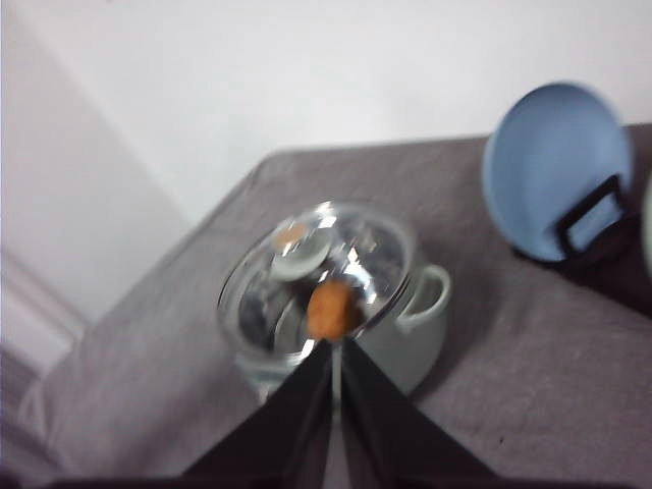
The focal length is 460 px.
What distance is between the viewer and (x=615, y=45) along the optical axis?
24.92 inches

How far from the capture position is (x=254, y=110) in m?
1.124

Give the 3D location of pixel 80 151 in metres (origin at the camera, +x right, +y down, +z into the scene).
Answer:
(-0.787, -0.285, 1.436)

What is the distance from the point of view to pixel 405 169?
2.785 ft

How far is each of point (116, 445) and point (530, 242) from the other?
59.7 centimetres

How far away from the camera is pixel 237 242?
903mm

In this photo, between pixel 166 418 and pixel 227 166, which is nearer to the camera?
pixel 166 418

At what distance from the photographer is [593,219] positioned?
0.532 metres

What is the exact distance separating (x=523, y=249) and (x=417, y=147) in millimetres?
430

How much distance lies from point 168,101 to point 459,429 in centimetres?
116.3

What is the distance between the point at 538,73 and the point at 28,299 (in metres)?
1.491

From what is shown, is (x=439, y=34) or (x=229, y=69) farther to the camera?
(x=229, y=69)

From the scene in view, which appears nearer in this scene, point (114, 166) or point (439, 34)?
point (439, 34)

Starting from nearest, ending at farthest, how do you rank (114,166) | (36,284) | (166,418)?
(166,418)
(36,284)
(114,166)

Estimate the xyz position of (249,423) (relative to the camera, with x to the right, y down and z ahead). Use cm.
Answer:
(-1.5, 3.2, 8.2)

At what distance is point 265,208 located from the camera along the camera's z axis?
96.3cm

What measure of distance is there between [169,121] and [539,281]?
115.8cm

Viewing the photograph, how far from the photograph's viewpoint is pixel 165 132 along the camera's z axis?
1.408m

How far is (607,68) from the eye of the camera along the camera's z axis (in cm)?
65.8

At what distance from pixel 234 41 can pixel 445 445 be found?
1.065 meters

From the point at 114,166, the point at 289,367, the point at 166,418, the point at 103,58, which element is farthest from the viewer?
the point at 114,166

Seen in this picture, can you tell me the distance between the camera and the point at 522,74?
2.399 feet

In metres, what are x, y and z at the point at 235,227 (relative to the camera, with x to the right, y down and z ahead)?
(-0.205, -0.032, 0.954)
